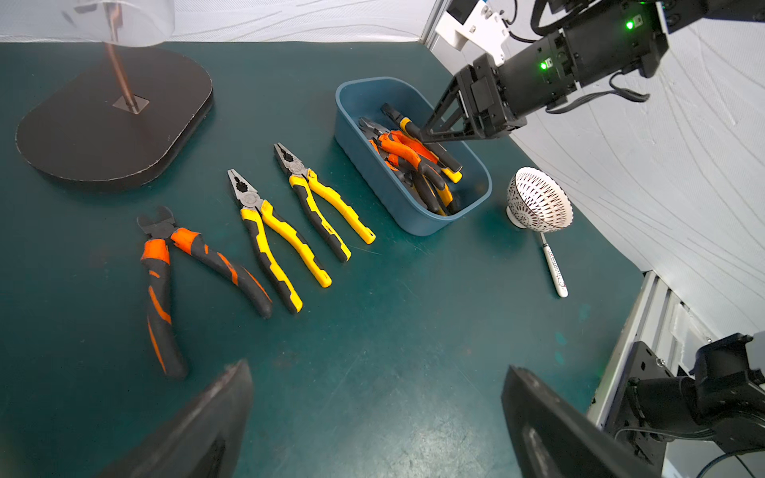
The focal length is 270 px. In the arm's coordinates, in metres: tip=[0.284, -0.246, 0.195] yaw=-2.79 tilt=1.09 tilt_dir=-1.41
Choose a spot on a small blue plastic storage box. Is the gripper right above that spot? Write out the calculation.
Small blue plastic storage box: pixel (362, 95)
Where the gripper would land: (308, 406)
Offset right in the image ≈ 0.021 m
Offset up in the image ≈ 0.386 m
Image right, in the arm's axes = (cos(yaw), sin(yaw)) = (cos(-2.79), sin(-2.79)) = (-0.939, -0.344)
Image up, in the arm's axes = (-sin(yaw), cos(yaw)) = (0.344, -0.939)
Move = offset right · image right + offset up · image up = 0.021 · (-0.939, -0.344) + 0.386 · (0.344, -0.939) = (0.113, -0.370) m
New position = tip + move = (0.284, -0.246) + (0.113, -0.370) = (0.397, -0.616) m
Length of the move = √(0.113² + (-0.370)²) = 0.387 m
Lined up (within 0.02 m)? 0.387 ≥ 0.02, so no
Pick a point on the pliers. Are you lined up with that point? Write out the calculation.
Pliers: pixel (304, 180)
Where the gripper would land: (308, 406)
Offset right in the image ≈ -0.039 m
Offset up in the image ≈ 0.226 m
Image right, in the arm's axes = (cos(yaw), sin(yaw)) = (cos(-2.79), sin(-2.79)) = (-0.939, -0.344)
Image up, in the arm's axes = (-sin(yaw), cos(yaw)) = (0.344, -0.939)
Move = offset right · image right + offset up · image up = -0.039 · (-0.939, -0.344) + 0.226 · (0.344, -0.939) = (0.114, -0.199) m
New position = tip + move = (0.284, -0.246) + (0.114, -0.199) = (0.398, -0.445) m
Length of the move = √(0.114² + (-0.199)²) = 0.229 m
Lined up (within 0.02 m)? 0.229 ≥ 0.02, so no
